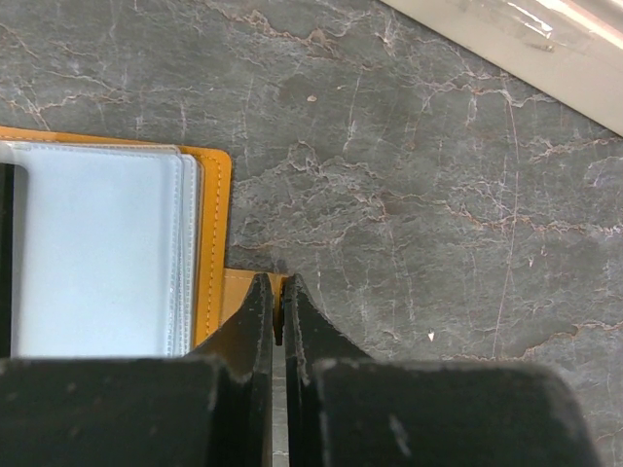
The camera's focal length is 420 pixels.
Does point (181,159) fall at a range of less than 7 centimeters from the camera? (Y/N)
Answer:
N
Distance of point (458,111) relative to point (361,221) in cm?
Answer:
6.1
how far is point (93,49) from point (419,125) in real life
Give it in cm.
Answer:
12.3
